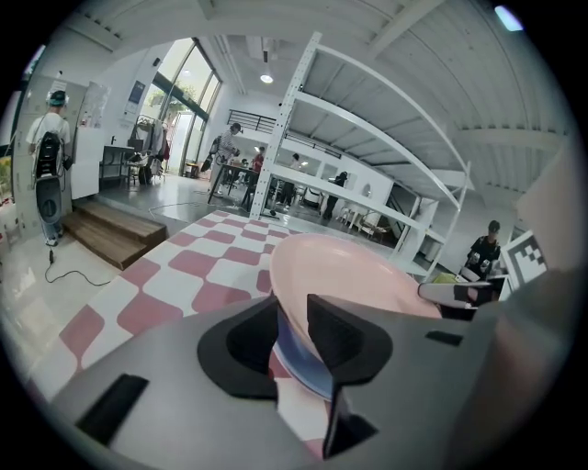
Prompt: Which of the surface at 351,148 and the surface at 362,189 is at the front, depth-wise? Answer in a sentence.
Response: Between the surface at 351,148 and the surface at 362,189, the one more in the foreground is the surface at 351,148.

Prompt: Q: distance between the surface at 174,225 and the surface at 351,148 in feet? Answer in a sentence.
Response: Going straight from the surface at 174,225 to the surface at 351,148 covers 6.6 ft.

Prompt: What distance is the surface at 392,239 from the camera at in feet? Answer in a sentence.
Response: Measured from the camera, the surface at 392,239 is 15.5 ft away.

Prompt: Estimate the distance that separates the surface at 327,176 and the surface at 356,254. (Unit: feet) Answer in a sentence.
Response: The straight-line distance between the surface at 327,176 and the surface at 356,254 is 24.0 ft.

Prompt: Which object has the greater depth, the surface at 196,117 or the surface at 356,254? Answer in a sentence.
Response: Comparing how far the surface at 196,117 and the surface at 356,254 are from the camera, the farther is the surface at 196,117.

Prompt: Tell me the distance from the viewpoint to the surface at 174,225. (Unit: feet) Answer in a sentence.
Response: In camera coordinates, the surface at 174,225 has a depth of 4.3 ft.

